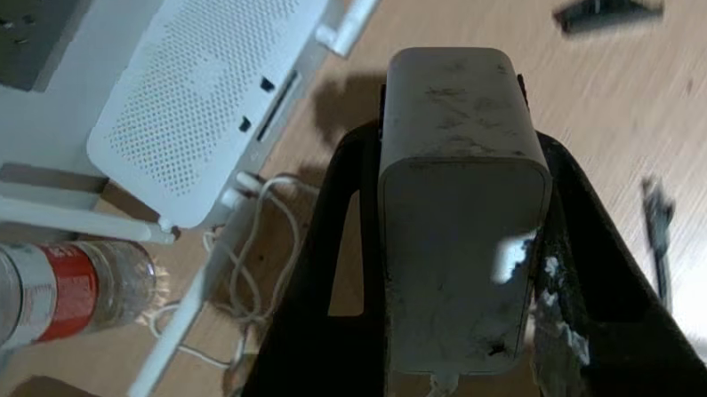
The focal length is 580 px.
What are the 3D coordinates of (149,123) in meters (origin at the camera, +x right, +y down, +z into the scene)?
(-0.149, -0.056, 0.438)

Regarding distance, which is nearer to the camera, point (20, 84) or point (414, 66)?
point (414, 66)

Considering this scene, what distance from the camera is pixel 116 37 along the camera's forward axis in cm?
42.5

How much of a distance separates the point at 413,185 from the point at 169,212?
14.37 inches

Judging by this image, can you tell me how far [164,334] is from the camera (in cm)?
45.5

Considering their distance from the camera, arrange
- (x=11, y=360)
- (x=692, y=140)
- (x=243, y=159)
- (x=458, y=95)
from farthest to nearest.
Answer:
1. (x=11, y=360)
2. (x=243, y=159)
3. (x=692, y=140)
4. (x=458, y=95)

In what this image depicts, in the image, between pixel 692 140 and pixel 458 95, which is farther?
pixel 692 140

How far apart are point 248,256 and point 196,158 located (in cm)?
8.1

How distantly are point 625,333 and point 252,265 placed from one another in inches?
14.87

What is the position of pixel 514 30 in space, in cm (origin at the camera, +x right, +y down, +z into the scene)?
(10.8, -11.3, 37.4)

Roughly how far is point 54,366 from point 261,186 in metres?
0.240

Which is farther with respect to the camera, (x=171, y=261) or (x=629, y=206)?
(x=171, y=261)

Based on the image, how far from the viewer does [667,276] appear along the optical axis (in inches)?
13.08

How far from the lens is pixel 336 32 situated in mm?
411

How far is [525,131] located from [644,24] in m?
0.308

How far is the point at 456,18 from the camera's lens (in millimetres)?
390

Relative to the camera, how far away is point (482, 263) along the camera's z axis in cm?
10.3

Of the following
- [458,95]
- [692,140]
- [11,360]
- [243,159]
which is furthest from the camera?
[11,360]

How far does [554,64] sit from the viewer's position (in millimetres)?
364

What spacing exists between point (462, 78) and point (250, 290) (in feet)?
1.151

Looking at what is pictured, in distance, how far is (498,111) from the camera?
0.333 feet

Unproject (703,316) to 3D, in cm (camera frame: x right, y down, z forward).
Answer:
(20.5, 6.9, 32.4)

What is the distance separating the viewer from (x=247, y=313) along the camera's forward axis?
436mm
